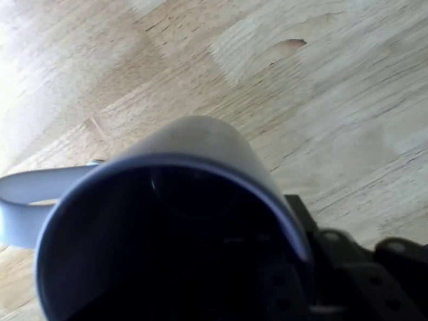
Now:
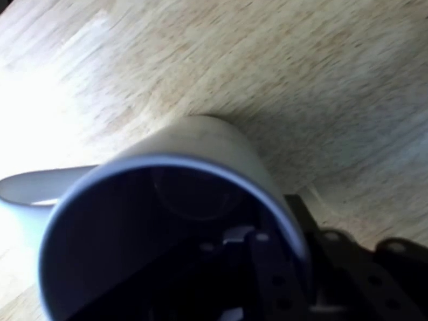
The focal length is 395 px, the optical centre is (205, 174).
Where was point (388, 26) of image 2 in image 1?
[127, 33]
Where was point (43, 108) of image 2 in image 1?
out of view
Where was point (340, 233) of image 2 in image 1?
on the gripper
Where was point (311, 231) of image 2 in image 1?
on the gripper
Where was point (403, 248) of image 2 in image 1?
on the gripper
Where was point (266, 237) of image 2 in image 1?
on the gripper
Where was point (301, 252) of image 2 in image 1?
on the gripper
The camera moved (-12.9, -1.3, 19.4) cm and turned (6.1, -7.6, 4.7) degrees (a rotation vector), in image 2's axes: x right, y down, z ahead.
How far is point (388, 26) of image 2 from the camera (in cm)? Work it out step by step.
Match in image 1: (127, 33)
Lens distortion: small
With the camera's turn undone = (127, 33) rotated by (-6.1, 7.6, -4.7) degrees = (173, 85)
Shift in x = 173 - 388 = -215 px
Pixels from centre = 173 - 205 = -32 px
Depth = (focal length * move right - pixels from centre * move ahead) / shift = (395 * (-12.9) - (-32) * 19.4) / (-215) = (-5095.5 - (-620.8)) / (-215) = -4474.7 / (-215) = 20.8 cm
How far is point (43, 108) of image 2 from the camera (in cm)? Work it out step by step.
Match in image 1: out of view, so can't triangulate
Depth by eye ≈ 24.6 cm
